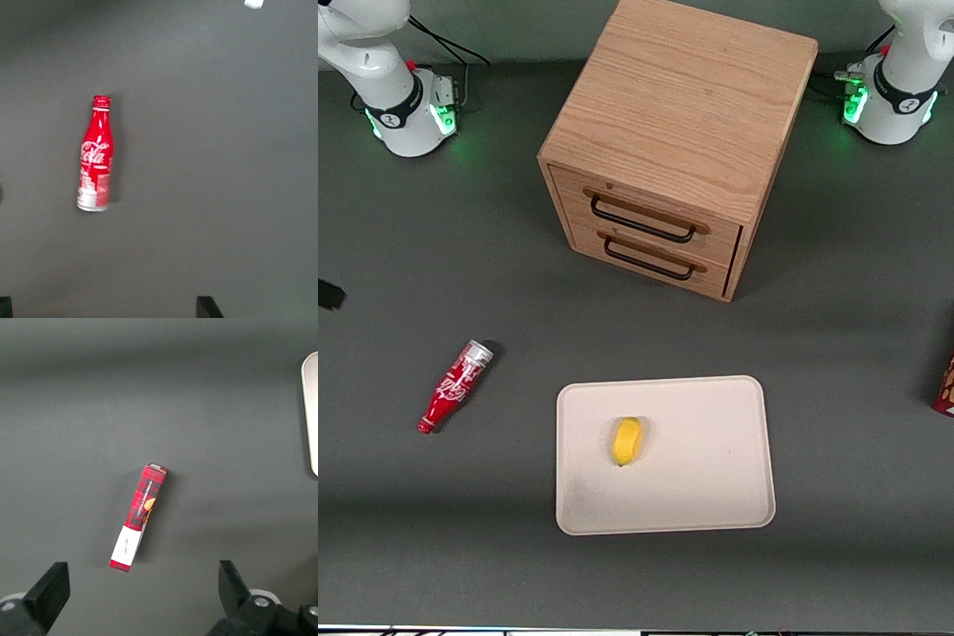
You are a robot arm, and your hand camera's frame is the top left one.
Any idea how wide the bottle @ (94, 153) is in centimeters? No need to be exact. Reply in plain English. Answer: The real width of the bottle @ (94, 153) is roughly 5 cm.
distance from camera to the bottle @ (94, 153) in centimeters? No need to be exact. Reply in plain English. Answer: The photo places the bottle @ (94, 153) at a depth of 48 cm.
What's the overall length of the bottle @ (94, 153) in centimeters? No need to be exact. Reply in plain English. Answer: In the real world, the longest dimension of the bottle @ (94, 153) is about 18 cm.
